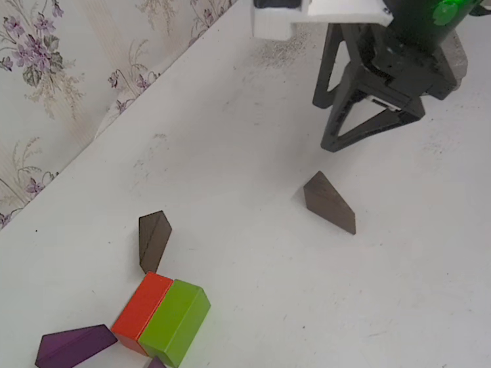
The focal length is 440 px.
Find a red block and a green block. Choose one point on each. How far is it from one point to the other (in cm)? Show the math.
Red block: at (129, 327), depth ≈ 36.7 cm
Green block: at (177, 319), depth ≈ 36.3 cm
Offset in the image plane ≈ 4.1 cm
Depth offset = 36.7 − 36.3 = 0.4 cm
Straight-line distance = √(offset in the image plane² + depth offset²) = √(4.1² + 0.4²) = 4.1 cm
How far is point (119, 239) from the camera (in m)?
0.478
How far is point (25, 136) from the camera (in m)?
0.574
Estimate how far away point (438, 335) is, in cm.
33.5
